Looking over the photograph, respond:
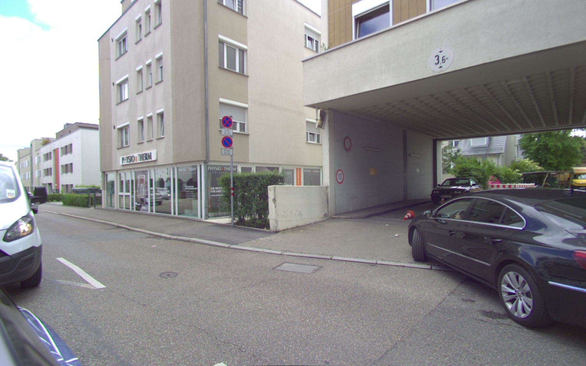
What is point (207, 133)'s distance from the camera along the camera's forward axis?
12.9m

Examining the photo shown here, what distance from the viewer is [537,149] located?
3698 cm

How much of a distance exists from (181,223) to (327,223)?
5.82 meters

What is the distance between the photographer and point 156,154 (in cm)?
1558

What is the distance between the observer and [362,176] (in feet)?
42.4

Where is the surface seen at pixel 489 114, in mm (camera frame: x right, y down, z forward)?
(8362, -2748, 12680)

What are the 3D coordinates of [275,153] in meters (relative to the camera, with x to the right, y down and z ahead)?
(-0.67, -1.44, 16.00)

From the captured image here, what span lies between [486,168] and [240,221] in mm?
23234

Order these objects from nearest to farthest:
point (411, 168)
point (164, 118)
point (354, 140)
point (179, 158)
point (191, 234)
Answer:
1. point (191, 234)
2. point (354, 140)
3. point (179, 158)
4. point (164, 118)
5. point (411, 168)

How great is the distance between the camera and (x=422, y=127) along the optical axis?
15.9m

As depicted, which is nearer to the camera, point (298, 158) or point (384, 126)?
point (384, 126)

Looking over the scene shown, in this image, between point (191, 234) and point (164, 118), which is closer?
point (191, 234)

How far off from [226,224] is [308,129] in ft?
31.1

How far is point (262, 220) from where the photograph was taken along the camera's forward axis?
9.78 meters

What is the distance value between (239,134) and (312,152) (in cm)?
556

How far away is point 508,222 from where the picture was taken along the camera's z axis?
367cm

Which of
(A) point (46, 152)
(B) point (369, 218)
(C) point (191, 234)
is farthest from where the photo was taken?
(A) point (46, 152)

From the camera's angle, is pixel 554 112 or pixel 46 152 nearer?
pixel 554 112

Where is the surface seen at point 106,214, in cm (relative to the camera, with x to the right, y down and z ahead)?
(-1033, 180, 1735)

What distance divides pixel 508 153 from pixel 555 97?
128ft

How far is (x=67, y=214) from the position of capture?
18967mm

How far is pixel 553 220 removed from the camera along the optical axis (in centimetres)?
312

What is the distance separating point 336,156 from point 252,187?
141 inches
